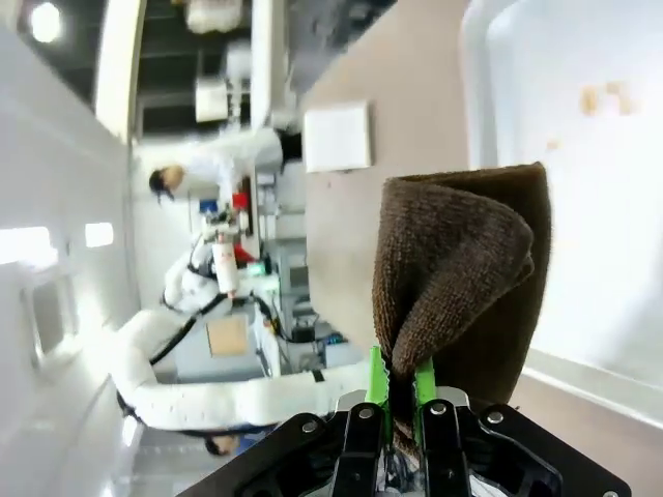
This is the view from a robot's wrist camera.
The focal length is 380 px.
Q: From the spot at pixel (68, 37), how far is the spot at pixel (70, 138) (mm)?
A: Approximately 2663 millimetres.
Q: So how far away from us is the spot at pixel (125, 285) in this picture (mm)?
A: Looks like 4701 millimetres.
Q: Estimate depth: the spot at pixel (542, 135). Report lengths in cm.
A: I'd estimate 27.5 centimetres.
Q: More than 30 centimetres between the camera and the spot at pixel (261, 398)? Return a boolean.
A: true
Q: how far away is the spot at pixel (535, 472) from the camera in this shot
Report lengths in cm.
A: 7.3 centimetres.
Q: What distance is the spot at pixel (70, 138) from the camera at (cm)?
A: Depth: 293.8 centimetres.
